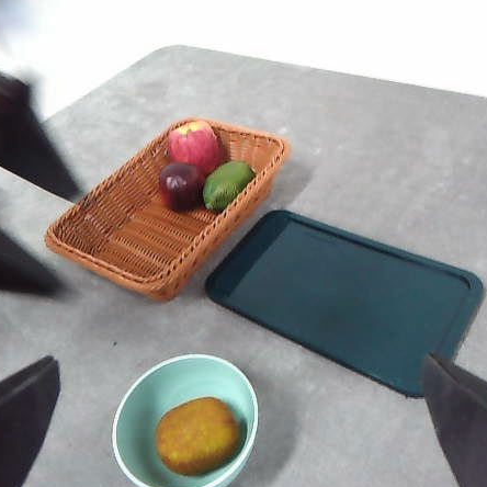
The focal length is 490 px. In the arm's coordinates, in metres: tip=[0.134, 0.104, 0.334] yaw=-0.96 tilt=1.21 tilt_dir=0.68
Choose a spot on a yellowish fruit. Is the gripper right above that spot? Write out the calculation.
Yellowish fruit: pixel (196, 434)
Where the gripper would land: below the image
Error right in the image ~ -0.085 m
Error up in the image ~ 0.130 m
Image right, in the arm's axes = (cos(yaw), sin(yaw)) = (cos(-0.96), sin(-0.96)) = (0.574, -0.819)
Image up, in the arm's axes = (-sin(yaw), cos(yaw)) = (0.819, 0.574)
Move = error right * image right + error up * image up = -0.085 * (0.574, -0.819) + 0.130 * (0.819, 0.574) = (0.058, 0.144) m
Target = tip + move = (0.134, 0.104) + (0.058, 0.144) = (0.192, 0.248) m
Length of the move = sqrt(0.058**2 + 0.144**2) = 0.155 m
Lined up (within 0.02 m)? 0.155 >= 0.02, so no
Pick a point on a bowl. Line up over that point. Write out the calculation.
Bowl: pixel (138, 411)
Where the gripper would land: below the image
Error right in the image ~ -0.140 m
Error up in the image ~ 0.158 m
Image right, in the arm's axes = (cos(yaw), sin(yaw)) = (cos(-0.96), sin(-0.96)) = (0.574, -0.819)
Image up, in the arm's axes = (-sin(yaw), cos(yaw)) = (0.819, 0.574)
Move = error right * image right + error up * image up = -0.140 * (0.574, -0.819) + 0.158 * (0.819, 0.574) = (0.049, 0.205) m
Target = tip + move = (0.134, 0.104) + (0.049, 0.205) = (0.183, 0.309) m
Length of the move = sqrt(0.049**2 + 0.205**2) = 0.211 m
Lined up to begin with (within 0.02 m)? 0.211 >= 0.02, so no
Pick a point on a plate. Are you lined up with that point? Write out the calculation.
Plate: pixel (347, 301)
Where the gripper would land: below the image
Error right in the image ~ 0.061 m
Error up in the image ~ 0.284 m
Image right, in the arm's axes = (cos(yaw), sin(yaw)) = (cos(-0.96), sin(-0.96)) = (0.574, -0.819)
Image up, in the arm's axes = (-sin(yaw), cos(yaw)) = (0.819, 0.574)
Move = error right * image right + error up * image up = 0.061 * (0.574, -0.819) + 0.284 * (0.819, 0.574) = (0.268, 0.113) m
Target = tip + move = (0.134, 0.104) + (0.268, 0.113) = (0.402, 0.217) m
Length of the move = sqrt(0.268**2 + 0.113**2) = 0.291 m
Lined up (within 0.02 m)? 0.291 >= 0.02, so no
